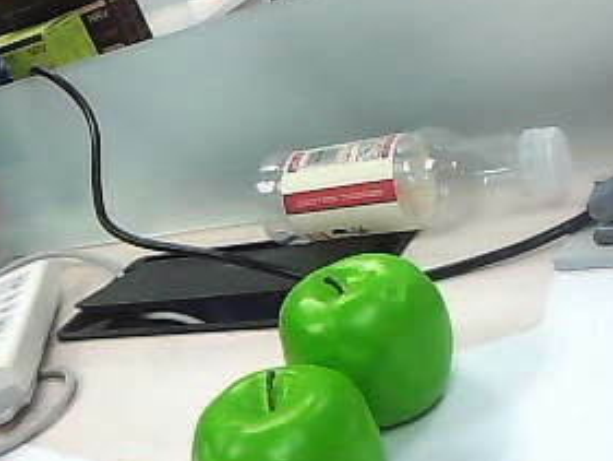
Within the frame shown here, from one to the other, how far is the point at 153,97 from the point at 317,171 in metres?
0.177

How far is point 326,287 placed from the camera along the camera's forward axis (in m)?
0.472

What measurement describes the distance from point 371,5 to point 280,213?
0.152 metres

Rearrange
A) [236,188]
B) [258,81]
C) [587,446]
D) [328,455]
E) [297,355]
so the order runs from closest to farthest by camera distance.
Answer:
[328,455] → [587,446] → [297,355] → [258,81] → [236,188]

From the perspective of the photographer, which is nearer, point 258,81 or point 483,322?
point 483,322

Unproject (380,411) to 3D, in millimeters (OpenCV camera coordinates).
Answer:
(34, 83, 463)

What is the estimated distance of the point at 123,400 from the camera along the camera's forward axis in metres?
0.612

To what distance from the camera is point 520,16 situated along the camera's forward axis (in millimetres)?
597

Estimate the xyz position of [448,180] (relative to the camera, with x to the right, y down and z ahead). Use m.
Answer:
(0.088, -0.032, 0.628)

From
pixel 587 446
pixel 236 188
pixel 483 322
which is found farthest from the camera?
pixel 236 188

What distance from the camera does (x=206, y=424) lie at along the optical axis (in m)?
0.419

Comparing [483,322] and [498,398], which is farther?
[483,322]

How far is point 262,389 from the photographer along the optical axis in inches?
16.66

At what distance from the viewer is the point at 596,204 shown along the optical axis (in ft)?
1.774

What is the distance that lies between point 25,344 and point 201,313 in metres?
0.123

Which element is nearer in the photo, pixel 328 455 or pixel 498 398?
pixel 328 455

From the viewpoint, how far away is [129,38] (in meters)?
1.161

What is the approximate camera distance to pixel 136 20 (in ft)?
3.819

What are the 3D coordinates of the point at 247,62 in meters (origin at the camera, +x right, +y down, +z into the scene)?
(-0.042, -0.120, 0.704)

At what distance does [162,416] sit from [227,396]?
160 millimetres

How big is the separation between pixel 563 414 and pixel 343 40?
0.309 m

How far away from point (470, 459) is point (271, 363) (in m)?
0.169

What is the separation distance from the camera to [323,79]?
0.683 m
